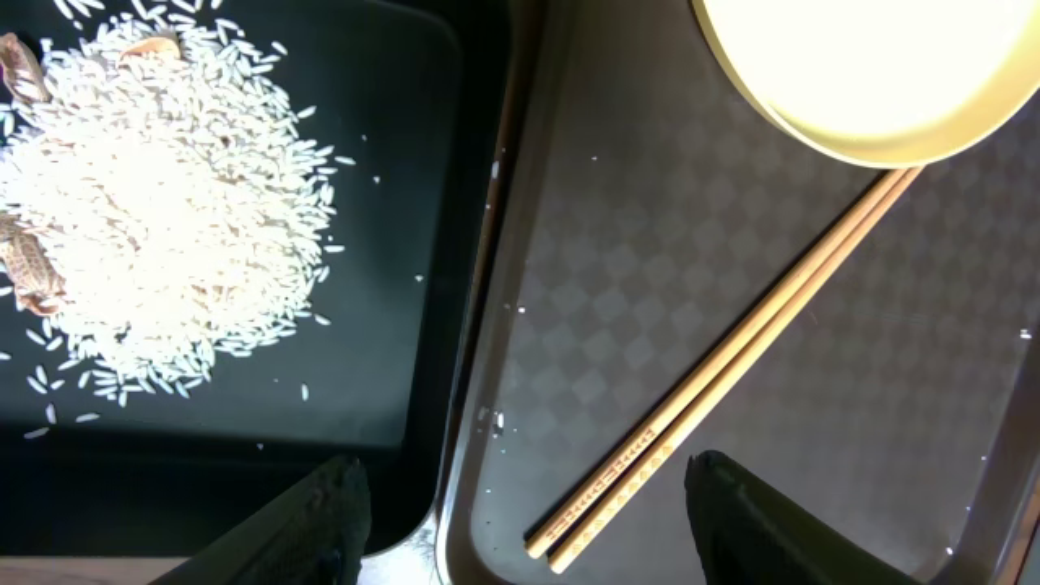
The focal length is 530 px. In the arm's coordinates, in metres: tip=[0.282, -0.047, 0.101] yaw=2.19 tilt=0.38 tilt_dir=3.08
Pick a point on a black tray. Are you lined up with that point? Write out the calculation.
Black tray: pixel (135, 485)
Spot straight below the gripper: (457, 353)
Error right in the image ≈ -0.105 m
Error up in the image ≈ -0.043 m
Image right, in the arm's axes = (cos(yaw), sin(yaw)) = (cos(2.19), sin(2.19)) = (-0.580, 0.814)
Image up, in the arm's axes = (-sin(yaw), cos(yaw)) = (-0.814, -0.580)
Move = error right * image right + error up * image up = -0.105 * (-0.580, 0.814) + (-0.043) * (-0.814, -0.580) = (0.096, -0.061) m
Target = tip + move = (0.282, -0.047) + (0.096, -0.061) = (0.378, -0.108) m
Length of the move = sqrt(0.096^2 + (-0.061)^2) = 0.114 m
Lined up (within 0.02 m)? 0.114 >= 0.02, so no
